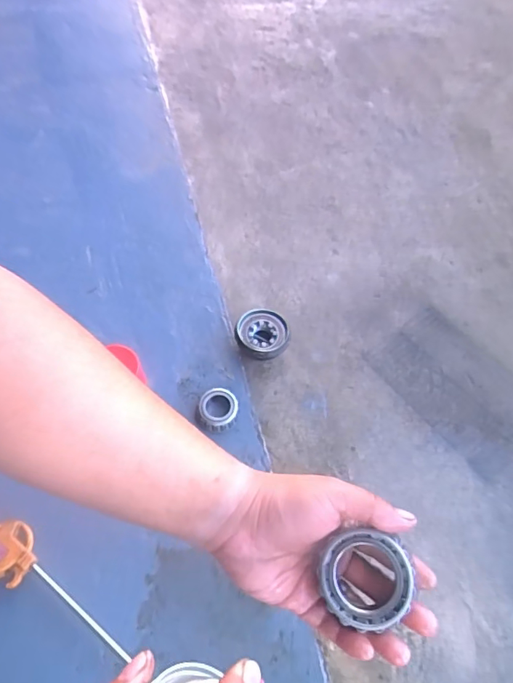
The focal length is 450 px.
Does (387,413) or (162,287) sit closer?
(387,413)

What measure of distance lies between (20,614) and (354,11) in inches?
58.06

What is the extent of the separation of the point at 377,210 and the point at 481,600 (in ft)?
1.920

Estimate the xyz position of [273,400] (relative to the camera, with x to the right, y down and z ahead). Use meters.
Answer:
(0.022, 0.076, 0.581)

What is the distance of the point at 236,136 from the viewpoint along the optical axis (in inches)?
35.27

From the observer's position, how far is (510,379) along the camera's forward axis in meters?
0.603

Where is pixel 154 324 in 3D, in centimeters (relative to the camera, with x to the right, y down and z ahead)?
(-14.4, -2.4, 64.2)

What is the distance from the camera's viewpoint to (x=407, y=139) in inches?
35.11

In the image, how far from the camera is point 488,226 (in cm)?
74.2

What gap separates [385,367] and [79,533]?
1.386ft

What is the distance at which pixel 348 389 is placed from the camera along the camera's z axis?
1.954 feet

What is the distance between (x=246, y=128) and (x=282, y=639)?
2.895 ft

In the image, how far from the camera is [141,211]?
0.754 m

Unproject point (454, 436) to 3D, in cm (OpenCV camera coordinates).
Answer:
(24.8, 12.0, 56.4)

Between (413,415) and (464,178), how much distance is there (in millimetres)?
493

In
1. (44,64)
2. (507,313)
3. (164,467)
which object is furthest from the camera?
(44,64)

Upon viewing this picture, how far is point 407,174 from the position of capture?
32.93 inches

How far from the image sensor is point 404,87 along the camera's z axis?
39.34 inches

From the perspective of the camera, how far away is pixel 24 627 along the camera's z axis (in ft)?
1.485

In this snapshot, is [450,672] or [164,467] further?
[450,672]

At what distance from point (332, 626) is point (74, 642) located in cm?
28.0

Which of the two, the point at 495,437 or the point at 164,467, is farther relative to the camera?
the point at 495,437

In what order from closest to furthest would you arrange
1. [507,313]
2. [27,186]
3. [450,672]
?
1. [450,672]
2. [507,313]
3. [27,186]
